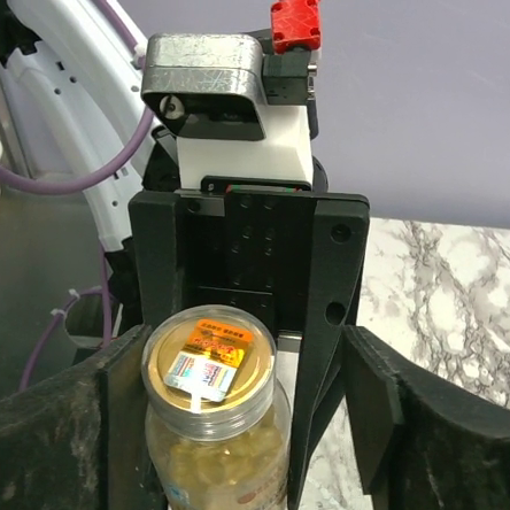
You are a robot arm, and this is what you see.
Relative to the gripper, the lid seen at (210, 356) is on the left.
